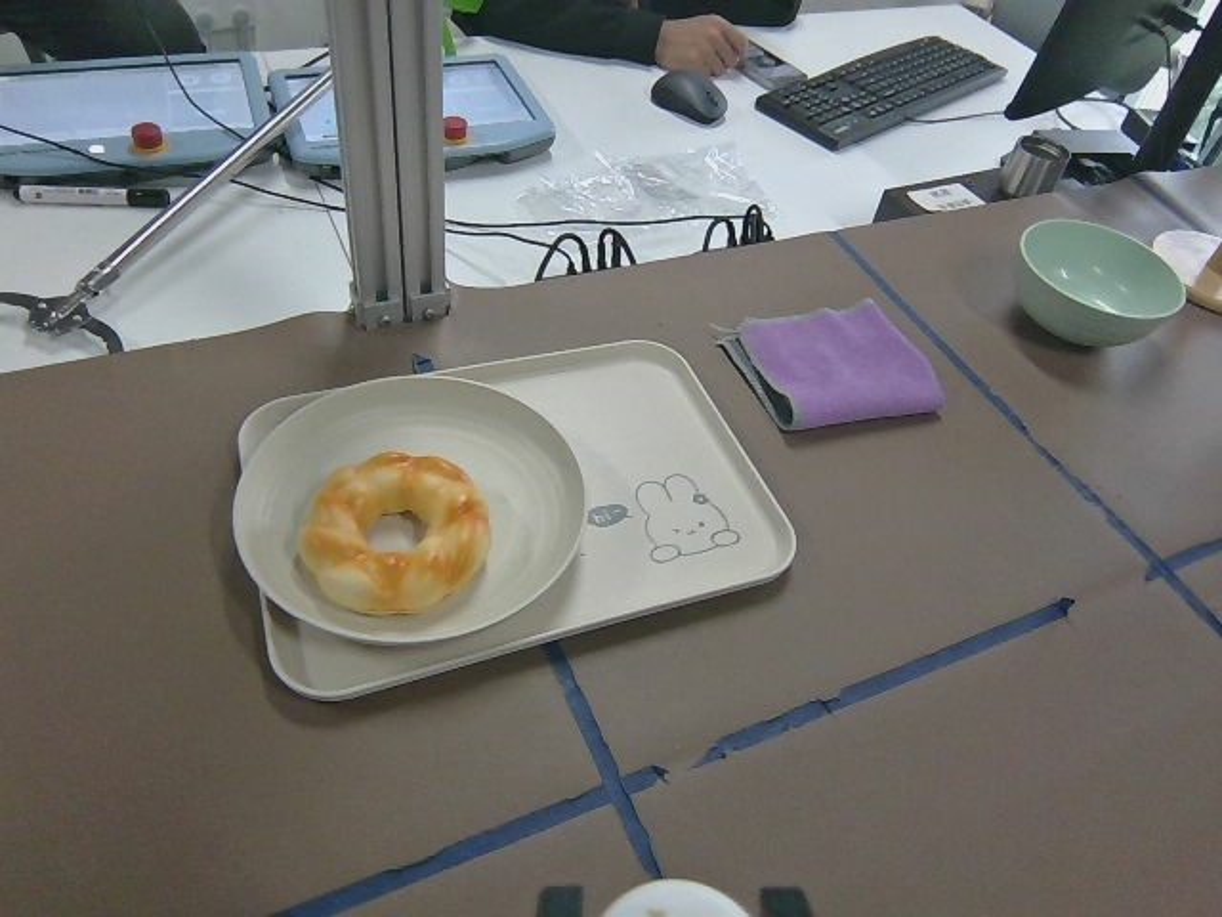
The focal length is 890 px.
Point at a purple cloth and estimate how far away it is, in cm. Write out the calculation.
Location: (825, 367)
Opposite edges: (748, 376), (920, 353)
Apparent size = sqrt((920 - 748)^2 + (376 - 353)^2) = 174 px
True size: about 13.3 cm
Depth = focal length * true size / apparent size = 890 * 13.3 / 174 = 68.0 cm
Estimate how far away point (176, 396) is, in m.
0.579
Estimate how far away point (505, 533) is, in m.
0.526
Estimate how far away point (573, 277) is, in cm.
72.1
